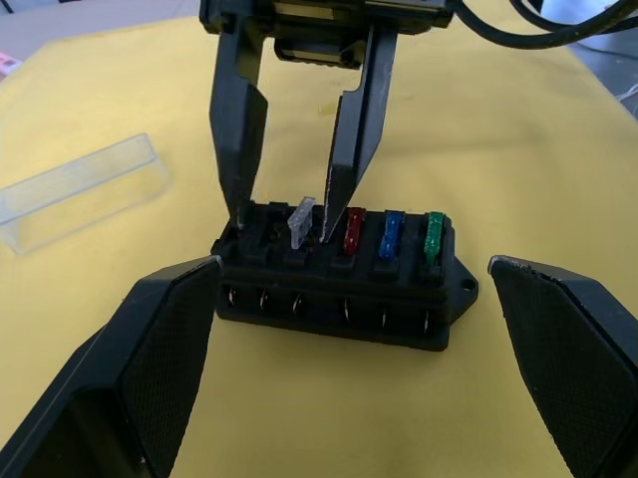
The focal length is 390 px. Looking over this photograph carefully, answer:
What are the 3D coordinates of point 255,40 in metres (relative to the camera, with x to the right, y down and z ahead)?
(-0.024, -0.075, 0.152)

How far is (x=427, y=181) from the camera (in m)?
0.194

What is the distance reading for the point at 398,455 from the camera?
0.385 ft

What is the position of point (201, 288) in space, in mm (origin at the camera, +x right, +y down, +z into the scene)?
(-26, 12, 88)

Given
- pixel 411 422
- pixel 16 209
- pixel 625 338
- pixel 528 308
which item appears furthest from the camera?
pixel 16 209

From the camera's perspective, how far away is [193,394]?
8.1cm

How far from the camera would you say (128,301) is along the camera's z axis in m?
0.070

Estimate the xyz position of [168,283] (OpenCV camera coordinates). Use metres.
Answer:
(-0.028, 0.010, 0.075)

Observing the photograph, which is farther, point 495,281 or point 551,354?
point 495,281

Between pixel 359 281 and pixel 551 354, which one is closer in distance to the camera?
pixel 551 354

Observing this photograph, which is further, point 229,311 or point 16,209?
point 16,209

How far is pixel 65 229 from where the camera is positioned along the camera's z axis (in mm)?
220

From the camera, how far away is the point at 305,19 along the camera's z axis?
0.140 meters

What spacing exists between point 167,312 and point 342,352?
8.9 cm

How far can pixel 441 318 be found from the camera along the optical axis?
0.445 ft

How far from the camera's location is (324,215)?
0.147 m

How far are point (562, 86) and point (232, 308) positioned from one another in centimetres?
22.8

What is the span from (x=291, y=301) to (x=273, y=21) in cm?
10.5

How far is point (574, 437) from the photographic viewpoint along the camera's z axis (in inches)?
2.70

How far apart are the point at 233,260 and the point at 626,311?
0.118 m

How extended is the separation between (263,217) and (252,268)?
0.023 metres

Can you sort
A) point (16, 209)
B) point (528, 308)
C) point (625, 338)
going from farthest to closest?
1. point (16, 209)
2. point (528, 308)
3. point (625, 338)
